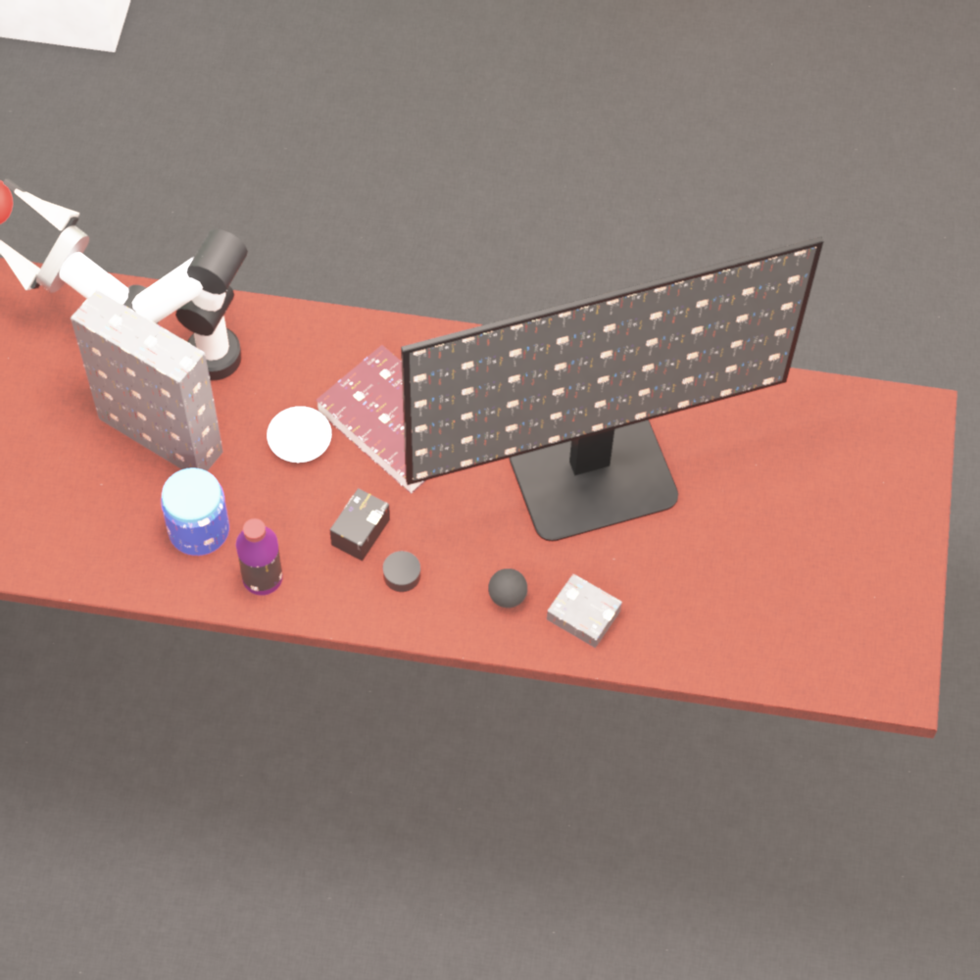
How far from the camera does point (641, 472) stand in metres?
3.179

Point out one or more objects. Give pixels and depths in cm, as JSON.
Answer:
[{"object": "ball", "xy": [508, 588], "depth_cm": 303.7}, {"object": "jar", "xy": [195, 512], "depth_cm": 302.0}]

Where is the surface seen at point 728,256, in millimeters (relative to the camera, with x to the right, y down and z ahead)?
(474, -465, 4300)

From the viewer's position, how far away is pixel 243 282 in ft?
13.946

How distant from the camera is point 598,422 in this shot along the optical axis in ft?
9.955

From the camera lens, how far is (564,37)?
4559 mm

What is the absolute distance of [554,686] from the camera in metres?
3.851

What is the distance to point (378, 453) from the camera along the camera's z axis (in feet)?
10.377

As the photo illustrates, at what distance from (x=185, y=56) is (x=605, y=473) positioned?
1796 mm

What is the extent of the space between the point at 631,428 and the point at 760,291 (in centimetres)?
42.1

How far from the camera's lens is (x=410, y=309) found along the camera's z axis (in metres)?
4.228

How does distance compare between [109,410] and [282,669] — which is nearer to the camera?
[109,410]

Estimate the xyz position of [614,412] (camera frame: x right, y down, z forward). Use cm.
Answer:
(17.5, -10.9, 302.2)

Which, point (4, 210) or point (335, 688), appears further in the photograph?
point (335, 688)

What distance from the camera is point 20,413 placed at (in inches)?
126.83

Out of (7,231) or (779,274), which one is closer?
(779,274)

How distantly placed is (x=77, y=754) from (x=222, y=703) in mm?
266

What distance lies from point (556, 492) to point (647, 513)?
0.447 feet
